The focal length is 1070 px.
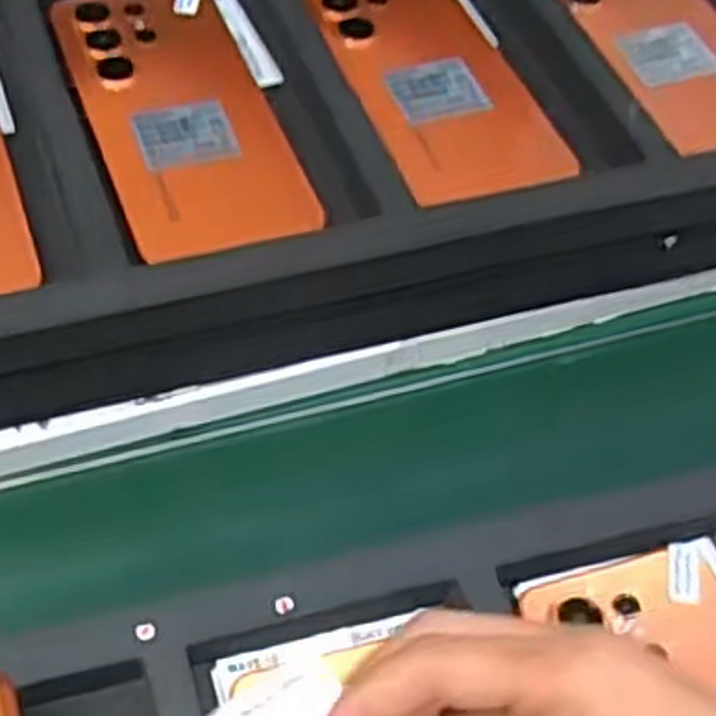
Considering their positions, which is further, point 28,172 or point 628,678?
point 28,172

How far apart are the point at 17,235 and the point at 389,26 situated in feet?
0.69

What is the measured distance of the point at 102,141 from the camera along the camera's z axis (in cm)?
44.5

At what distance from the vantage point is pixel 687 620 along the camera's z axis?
1.322 ft

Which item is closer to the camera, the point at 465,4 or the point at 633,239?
the point at 633,239

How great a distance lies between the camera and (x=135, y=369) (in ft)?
1.38

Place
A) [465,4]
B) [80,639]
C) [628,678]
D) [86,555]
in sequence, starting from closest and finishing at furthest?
[628,678], [80,639], [86,555], [465,4]

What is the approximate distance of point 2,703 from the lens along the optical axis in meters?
0.29

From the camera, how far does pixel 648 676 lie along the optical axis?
27.8 cm

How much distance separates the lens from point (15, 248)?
1.328 feet

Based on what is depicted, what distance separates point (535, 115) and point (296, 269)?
0.462 ft

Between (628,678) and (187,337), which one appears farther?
(187,337)

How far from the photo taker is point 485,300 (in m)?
0.47

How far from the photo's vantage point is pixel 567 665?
279 mm

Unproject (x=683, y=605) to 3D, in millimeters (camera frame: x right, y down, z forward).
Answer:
(118, 91, 407)

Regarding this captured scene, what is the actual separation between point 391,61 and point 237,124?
0.274ft

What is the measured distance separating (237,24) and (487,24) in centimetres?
12.1

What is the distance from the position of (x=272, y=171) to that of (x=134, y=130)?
62mm

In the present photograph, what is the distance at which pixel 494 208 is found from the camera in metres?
0.45

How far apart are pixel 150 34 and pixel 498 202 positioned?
6.96 inches

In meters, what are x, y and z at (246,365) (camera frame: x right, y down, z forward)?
(-0.047, 0.003, 0.444)

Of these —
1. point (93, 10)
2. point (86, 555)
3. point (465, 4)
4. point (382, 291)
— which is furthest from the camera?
point (465, 4)

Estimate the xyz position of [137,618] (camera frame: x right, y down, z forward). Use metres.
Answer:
(-0.076, 0.090, 0.357)
